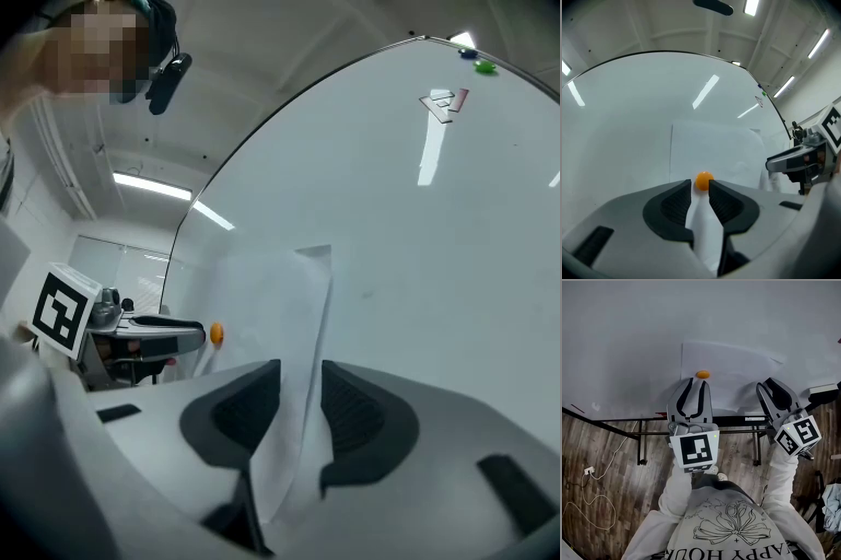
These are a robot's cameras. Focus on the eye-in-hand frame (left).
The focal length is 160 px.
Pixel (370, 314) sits 90 millimetres from the camera.
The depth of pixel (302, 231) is 148 millimetres.
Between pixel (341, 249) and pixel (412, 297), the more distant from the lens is pixel (341, 249).
